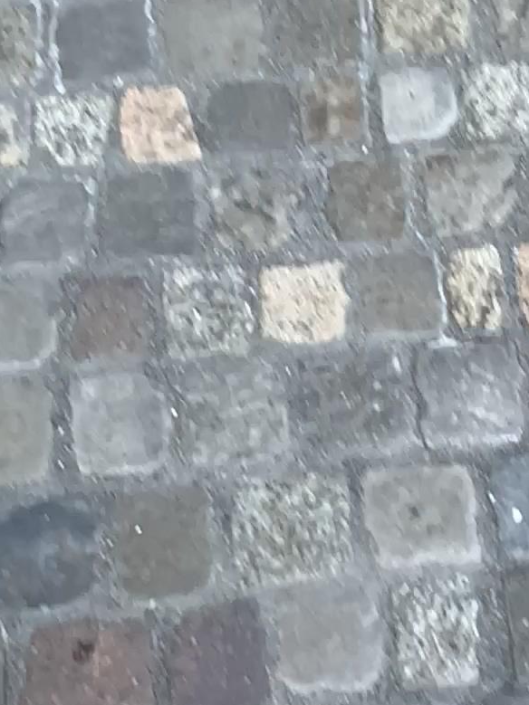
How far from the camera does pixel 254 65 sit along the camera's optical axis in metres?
1.45

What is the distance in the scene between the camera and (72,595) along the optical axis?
126 cm

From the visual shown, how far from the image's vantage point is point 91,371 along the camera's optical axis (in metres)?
1.34

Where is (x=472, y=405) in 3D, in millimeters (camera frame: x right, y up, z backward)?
(190, -48, -1308)

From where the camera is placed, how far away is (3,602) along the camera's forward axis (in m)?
1.26

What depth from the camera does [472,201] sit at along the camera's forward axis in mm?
1387

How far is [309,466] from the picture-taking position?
51.0 inches

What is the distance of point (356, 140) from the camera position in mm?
1415

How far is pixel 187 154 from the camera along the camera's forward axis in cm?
141

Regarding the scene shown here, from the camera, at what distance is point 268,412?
132 cm

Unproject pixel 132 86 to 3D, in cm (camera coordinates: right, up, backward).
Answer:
(-13, 26, -144)

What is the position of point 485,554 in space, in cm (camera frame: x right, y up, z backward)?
(19, -18, -126)

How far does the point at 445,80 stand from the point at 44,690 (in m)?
0.69
